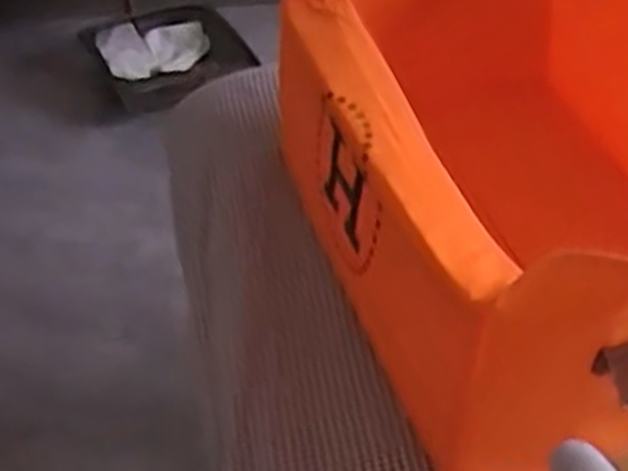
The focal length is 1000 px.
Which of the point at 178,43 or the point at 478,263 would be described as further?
the point at 178,43

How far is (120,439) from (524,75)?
0.686 m

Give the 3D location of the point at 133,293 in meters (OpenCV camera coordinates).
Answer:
(-0.243, 0.078, 1.453)

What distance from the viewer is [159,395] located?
1.316m

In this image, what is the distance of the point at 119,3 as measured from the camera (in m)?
1.894

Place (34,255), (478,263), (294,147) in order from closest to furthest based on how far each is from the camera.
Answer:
(478,263) → (294,147) → (34,255)

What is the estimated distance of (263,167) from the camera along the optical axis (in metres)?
0.846

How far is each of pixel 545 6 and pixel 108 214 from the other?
88.9 centimetres

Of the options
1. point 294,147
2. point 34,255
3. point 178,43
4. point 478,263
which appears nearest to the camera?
point 478,263

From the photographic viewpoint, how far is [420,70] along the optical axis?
878mm

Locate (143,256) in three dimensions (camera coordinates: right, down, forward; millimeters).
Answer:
(-236, 28, 1490)

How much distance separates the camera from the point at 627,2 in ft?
2.659

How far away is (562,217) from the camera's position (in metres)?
0.857

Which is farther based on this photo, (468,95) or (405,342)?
(468,95)

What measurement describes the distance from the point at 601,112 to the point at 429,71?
0.513 ft

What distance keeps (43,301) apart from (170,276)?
0.167 meters

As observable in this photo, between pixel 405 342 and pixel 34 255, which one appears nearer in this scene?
pixel 405 342

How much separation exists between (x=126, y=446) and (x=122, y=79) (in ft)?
2.273

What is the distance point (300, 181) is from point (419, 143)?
15.6 cm

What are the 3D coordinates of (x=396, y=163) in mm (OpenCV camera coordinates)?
(55, -48, 663)

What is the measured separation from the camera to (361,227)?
2.254 feet

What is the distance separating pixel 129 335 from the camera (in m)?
1.406

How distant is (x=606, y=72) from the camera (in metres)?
0.839
